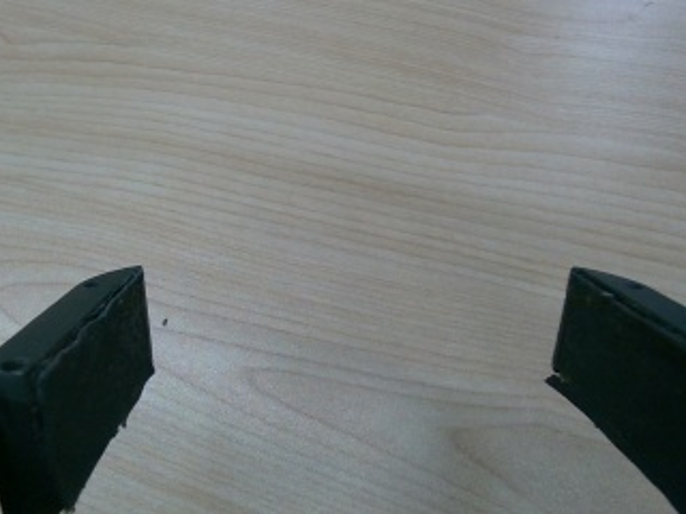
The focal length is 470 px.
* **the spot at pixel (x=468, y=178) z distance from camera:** 17.4 cm
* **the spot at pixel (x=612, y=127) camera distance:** 19.2 cm
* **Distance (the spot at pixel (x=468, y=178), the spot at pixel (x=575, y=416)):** 8.6 cm
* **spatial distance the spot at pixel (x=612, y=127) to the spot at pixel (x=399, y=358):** 13.4 cm
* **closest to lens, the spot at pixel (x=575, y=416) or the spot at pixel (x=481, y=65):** the spot at pixel (x=575, y=416)
